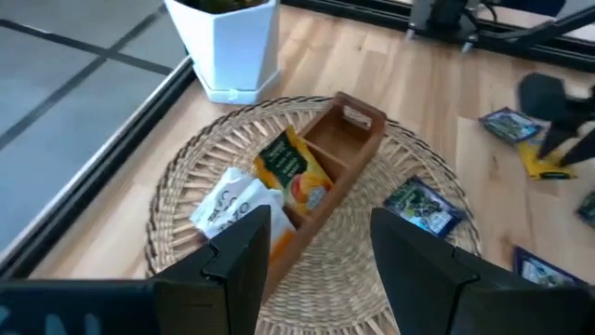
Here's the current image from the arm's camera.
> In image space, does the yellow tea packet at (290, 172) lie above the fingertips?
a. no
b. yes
b
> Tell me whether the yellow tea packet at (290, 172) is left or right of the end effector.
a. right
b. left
b
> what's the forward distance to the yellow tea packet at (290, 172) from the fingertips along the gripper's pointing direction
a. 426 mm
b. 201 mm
b
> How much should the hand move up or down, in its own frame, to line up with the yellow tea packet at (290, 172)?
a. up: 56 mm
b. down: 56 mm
b
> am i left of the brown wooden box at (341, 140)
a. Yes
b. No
a
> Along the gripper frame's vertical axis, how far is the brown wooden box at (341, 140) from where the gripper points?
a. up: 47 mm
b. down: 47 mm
b
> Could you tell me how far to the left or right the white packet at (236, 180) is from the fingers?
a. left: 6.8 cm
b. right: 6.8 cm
a
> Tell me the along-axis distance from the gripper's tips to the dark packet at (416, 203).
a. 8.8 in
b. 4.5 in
a
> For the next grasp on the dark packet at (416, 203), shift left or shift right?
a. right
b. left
a
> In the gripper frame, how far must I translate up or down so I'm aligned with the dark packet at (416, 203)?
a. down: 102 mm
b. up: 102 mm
a
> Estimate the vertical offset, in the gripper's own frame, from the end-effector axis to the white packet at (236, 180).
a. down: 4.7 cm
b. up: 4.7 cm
a
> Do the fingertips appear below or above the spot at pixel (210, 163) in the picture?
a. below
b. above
a
